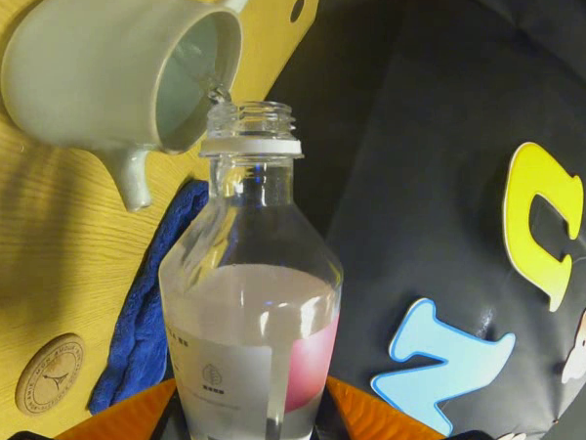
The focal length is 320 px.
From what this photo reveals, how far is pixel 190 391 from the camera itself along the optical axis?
0.078 metres

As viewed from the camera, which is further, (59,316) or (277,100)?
(277,100)

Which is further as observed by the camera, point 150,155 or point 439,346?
point 439,346

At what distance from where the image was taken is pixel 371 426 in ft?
0.268

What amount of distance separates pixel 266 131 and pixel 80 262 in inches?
8.29

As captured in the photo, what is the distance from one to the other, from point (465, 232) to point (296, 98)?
36.1 centimetres

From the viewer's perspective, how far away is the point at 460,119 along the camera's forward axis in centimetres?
47.1

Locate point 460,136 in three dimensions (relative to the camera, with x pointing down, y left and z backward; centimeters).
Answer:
(-16.9, -29.7, -46.7)

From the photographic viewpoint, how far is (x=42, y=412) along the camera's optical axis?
0.171m

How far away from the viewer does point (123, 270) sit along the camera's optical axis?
0.911ft

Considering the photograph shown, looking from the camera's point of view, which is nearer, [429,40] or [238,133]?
[238,133]

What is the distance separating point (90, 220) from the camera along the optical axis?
0.197 m

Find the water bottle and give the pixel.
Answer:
[251, 296]

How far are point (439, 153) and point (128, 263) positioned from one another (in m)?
0.481

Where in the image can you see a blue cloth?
(144, 306)

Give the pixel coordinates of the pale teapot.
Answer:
(109,71)

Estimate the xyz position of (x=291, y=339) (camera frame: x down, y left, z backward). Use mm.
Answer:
(34, 0, -73)

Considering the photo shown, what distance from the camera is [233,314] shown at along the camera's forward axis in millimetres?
70

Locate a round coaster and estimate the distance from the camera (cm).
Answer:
[50, 374], 17.8 cm

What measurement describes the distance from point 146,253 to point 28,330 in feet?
0.558

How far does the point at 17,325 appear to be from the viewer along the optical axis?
136 millimetres
